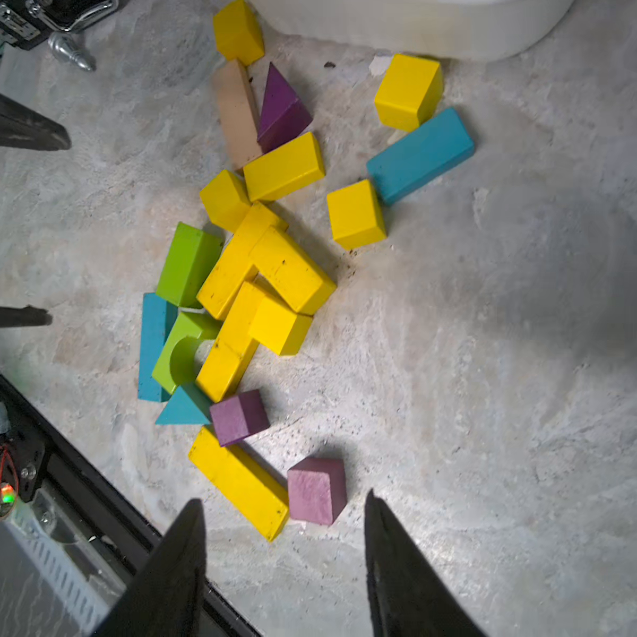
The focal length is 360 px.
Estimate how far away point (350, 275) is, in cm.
26.1
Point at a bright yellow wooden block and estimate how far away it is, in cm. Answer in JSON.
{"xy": [233, 472], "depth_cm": 27.1}
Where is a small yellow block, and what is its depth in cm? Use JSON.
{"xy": [411, 91], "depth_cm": 22.6}
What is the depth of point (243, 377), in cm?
29.1
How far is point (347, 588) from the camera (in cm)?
24.4
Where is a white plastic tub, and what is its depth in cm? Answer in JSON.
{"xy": [467, 29], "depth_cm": 20.1}
